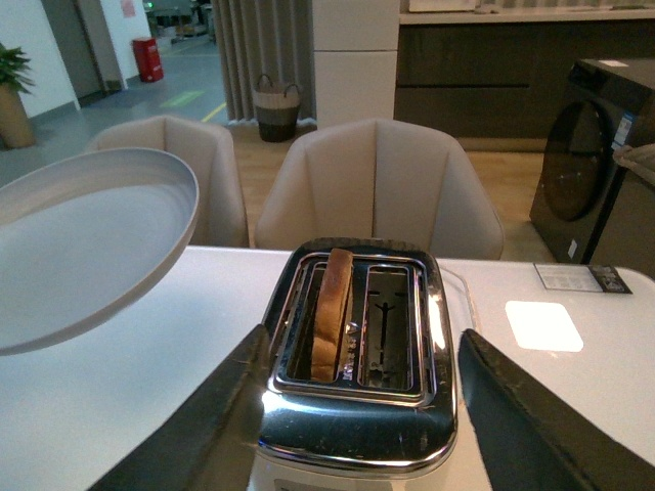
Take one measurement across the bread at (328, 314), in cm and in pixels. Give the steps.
Real size ≈ 2.3 cm
Endpoints: (315, 312), (344, 317)
Apparent size = sqrt((344 - 315)^2 + (317 - 312)^2) = 29 px
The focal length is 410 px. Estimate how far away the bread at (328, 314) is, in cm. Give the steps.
Distance = focal length * real size / apparent size = 410 * 2.3 / 29 = 32.5 cm
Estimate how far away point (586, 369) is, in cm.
52.9
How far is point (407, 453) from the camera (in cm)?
24.6
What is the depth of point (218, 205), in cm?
90.6
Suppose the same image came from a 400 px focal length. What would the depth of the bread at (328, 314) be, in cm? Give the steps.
Distance = focal length * real size / apparent size = 400 * 2.3 / 29 = 31.7 cm
